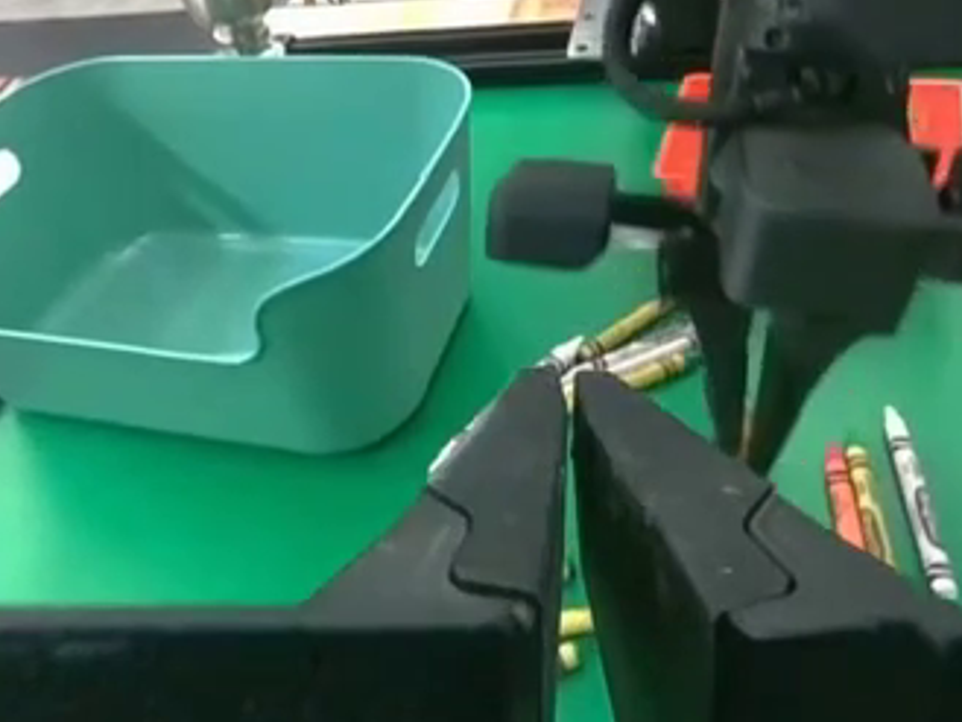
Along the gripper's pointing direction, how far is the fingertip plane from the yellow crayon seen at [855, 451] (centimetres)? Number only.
24.2
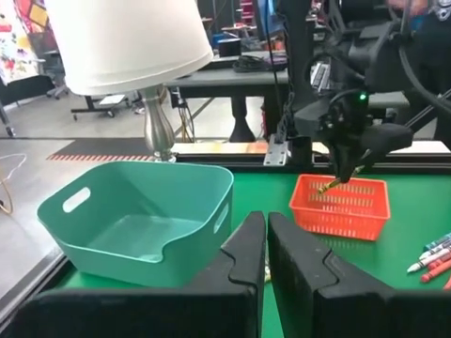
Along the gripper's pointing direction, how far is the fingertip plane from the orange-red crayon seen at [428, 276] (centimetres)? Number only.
24.1
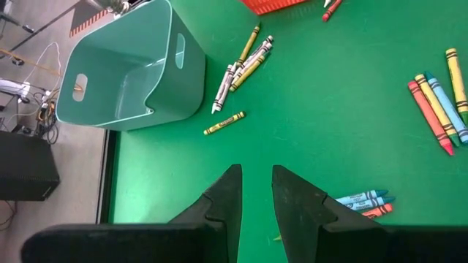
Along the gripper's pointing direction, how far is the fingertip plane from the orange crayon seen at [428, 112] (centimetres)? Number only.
15.9
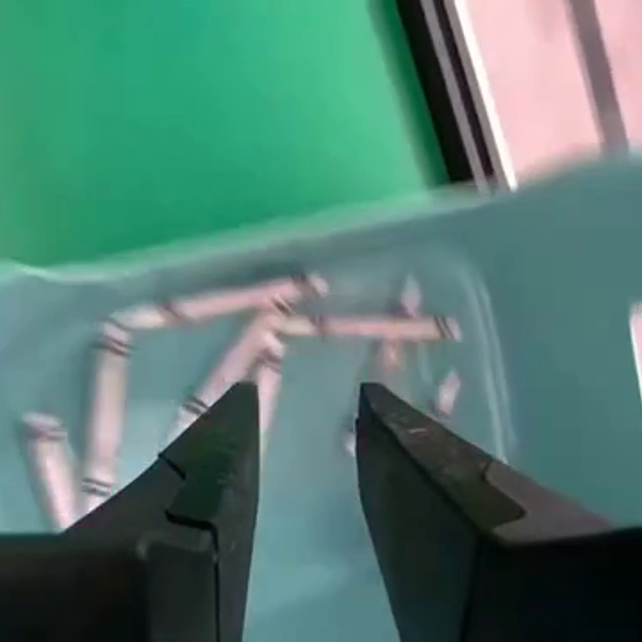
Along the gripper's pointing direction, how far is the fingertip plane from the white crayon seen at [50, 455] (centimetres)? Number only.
11.4
